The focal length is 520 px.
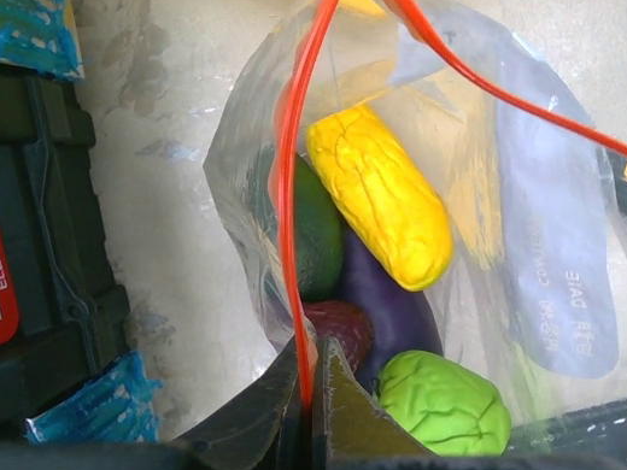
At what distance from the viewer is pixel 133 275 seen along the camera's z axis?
0.37 meters

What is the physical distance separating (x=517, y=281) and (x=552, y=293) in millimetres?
23

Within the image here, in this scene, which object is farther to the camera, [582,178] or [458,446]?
[582,178]

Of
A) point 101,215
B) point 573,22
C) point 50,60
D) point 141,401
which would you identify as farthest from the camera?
point 101,215

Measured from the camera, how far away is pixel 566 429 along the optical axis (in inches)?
14.18

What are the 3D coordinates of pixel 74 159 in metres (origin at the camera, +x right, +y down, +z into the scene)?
(-0.147, -0.046, 0.330)

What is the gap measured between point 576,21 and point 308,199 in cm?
20.9

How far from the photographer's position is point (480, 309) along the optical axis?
35.9 cm

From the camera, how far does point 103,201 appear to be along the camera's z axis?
0.37 meters

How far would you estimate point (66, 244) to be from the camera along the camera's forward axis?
0.27m

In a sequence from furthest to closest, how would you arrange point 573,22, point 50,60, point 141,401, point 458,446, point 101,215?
point 101,215 > point 573,22 > point 141,401 > point 50,60 > point 458,446

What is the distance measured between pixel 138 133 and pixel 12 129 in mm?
122

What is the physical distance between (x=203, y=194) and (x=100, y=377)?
0.14 m

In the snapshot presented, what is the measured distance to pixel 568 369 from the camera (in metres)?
0.35

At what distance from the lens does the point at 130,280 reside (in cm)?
37.5

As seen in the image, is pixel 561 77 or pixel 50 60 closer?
pixel 50 60

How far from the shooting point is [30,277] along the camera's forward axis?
9.87 inches

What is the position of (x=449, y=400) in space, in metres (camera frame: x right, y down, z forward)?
(0.063, 0.076, 0.233)

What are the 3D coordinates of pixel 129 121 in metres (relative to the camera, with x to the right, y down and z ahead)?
(-0.122, -0.076, 0.358)

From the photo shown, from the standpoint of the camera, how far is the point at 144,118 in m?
0.36

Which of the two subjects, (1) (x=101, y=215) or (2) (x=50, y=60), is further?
(1) (x=101, y=215)

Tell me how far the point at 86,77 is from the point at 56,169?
0.12 metres

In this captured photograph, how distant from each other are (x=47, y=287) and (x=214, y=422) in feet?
0.69
